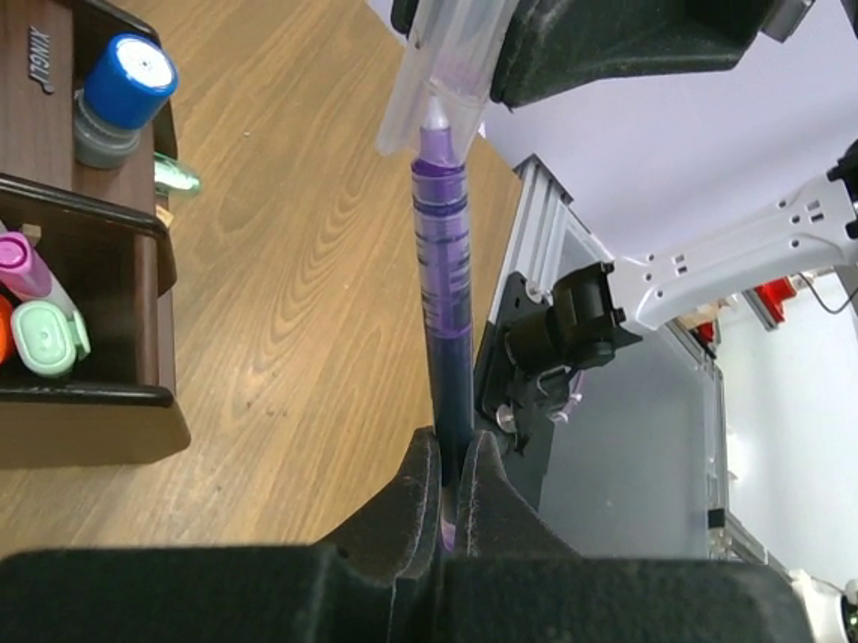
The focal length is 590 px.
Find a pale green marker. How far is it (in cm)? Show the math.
Pixel: (51, 341)
Edge pixels: (39, 301), (63, 374)
Size in pixels = sqrt((63 - 39)**2 + (374 - 301)**2) = 77 px
Actual size ~ 2.3 cm
Depth = focal length * actual size / size in pixels = 590 * 2.3 / 77 = 17.6 cm
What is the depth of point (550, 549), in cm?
8.0
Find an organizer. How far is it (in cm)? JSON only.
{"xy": [111, 412], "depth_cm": 22.4}
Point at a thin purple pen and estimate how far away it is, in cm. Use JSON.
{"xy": [442, 226], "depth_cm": 10.2}
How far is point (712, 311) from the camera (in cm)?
103.1
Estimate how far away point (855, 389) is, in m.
2.177
